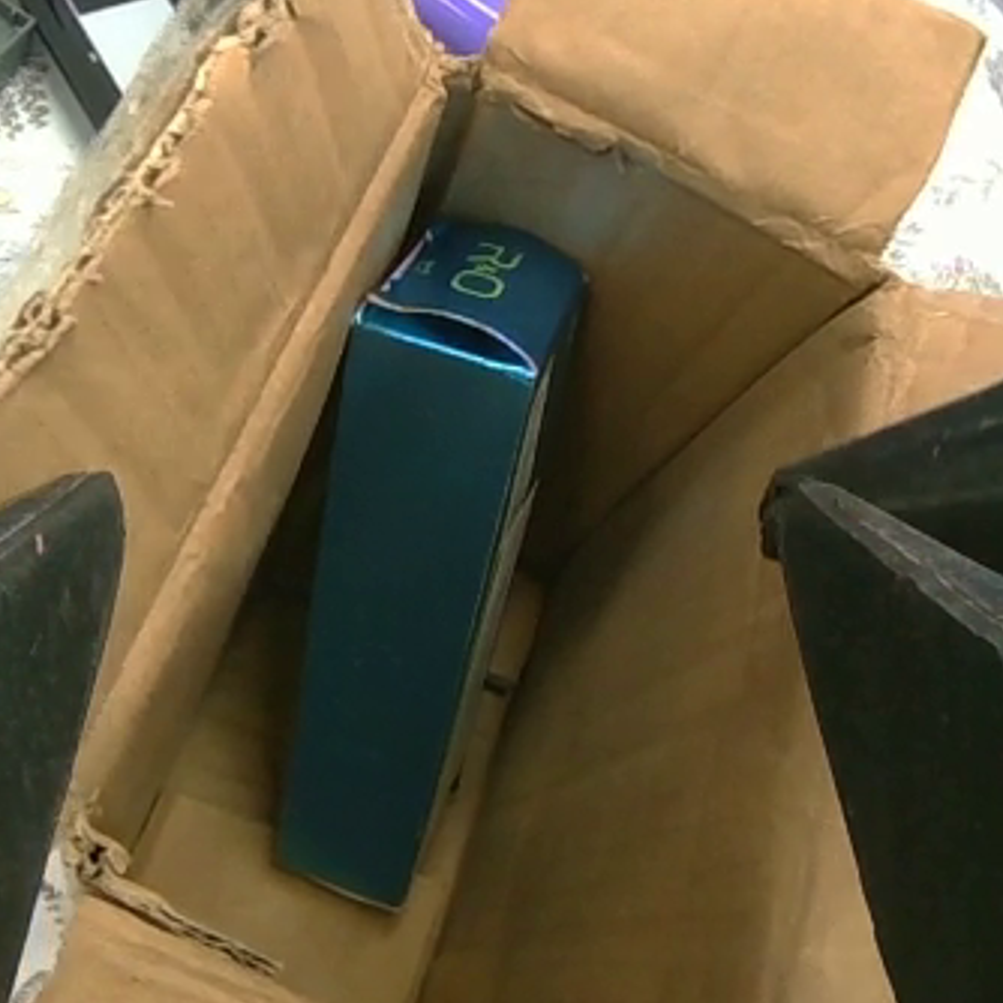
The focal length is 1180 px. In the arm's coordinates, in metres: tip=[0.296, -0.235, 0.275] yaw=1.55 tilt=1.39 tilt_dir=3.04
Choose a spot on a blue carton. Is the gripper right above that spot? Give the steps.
Blue carton: at (457, 352)
Where the gripper would land: (163, 779)
Gap right in the picture: about 0.025 m
Gap up in the picture: about 0.059 m
Picture right, in the arm's axes = (cos(yaw), sin(yaw)) = (cos(1.55), sin(1.55)) = (0.021, 1.000)
Picture up, in the arm's axes = (-sin(yaw), cos(yaw)) = (-1.000, 0.021)
Move = gap right * picture right + gap up * picture up = 0.025 * (0.021, 1.000) + 0.059 * (-1.000, 0.021) = (-0.058, 0.026) m
New position = tip + move = (0.296, -0.235) + (-0.058, 0.026) = (0.238, -0.209) m
Distance to move = sqrt((-0.058)^2 + 0.026^2) = 0.064 m
Lined up (within 0.02 m)? 0.064 >= 0.02, so no
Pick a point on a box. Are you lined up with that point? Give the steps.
Box: at (704, 106)
Where the gripper would land: (163, 779)
Gap right in the picture: about 0.060 m
Gap up in the picture: about 0.100 m
Picture right, in the arm's axes = (cos(yaw), sin(yaw)) = (cos(1.55), sin(1.55)) = (0.021, 1.000)
Picture up, in the arm's axes = (-sin(yaw), cos(yaw)) = (-1.000, 0.021)
Move = gap right * picture right + gap up * picture up = 0.060 * (0.021, 1.000) + 0.100 * (-1.000, 0.021) = (-0.099, 0.062) m
New position = tip + move = (0.296, -0.235) + (-0.099, 0.062) = (0.197, -0.173) m
Distance to move = sqrt((-0.099)^2 + 0.062^2) = 0.117 m
Lined up (within 0.02 m)? 0.117 >= 0.02, so no
